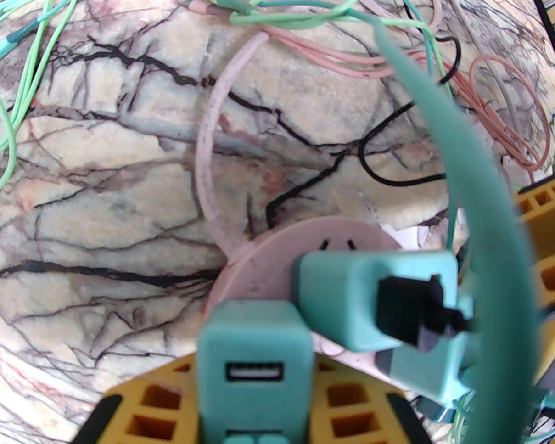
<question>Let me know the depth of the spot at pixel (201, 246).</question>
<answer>about 0.134 m</answer>
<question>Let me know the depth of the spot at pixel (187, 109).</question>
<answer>about 0.133 m</answer>
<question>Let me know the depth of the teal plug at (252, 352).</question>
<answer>about 0.059 m</answer>
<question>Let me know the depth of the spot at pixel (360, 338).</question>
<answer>about 0.066 m</answer>
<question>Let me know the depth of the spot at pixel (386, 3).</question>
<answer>about 0.164 m</answer>
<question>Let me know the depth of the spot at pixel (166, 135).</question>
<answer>about 0.131 m</answer>
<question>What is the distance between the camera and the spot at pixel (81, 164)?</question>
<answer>about 0.121 m</answer>
